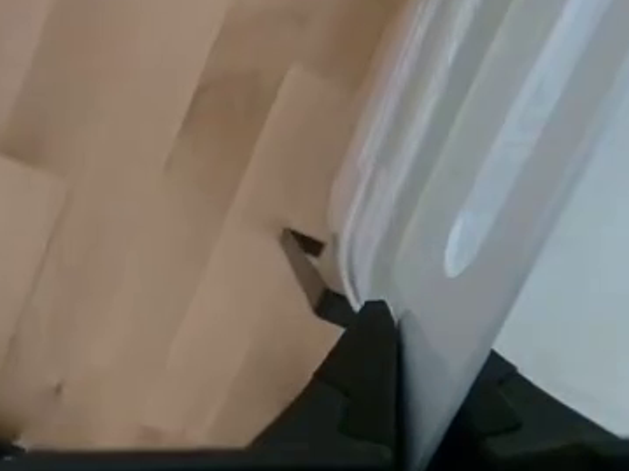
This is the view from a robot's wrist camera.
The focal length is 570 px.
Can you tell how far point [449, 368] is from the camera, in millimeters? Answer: 78 mm
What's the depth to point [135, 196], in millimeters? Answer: 363 mm
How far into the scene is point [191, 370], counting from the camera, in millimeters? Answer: 387 mm
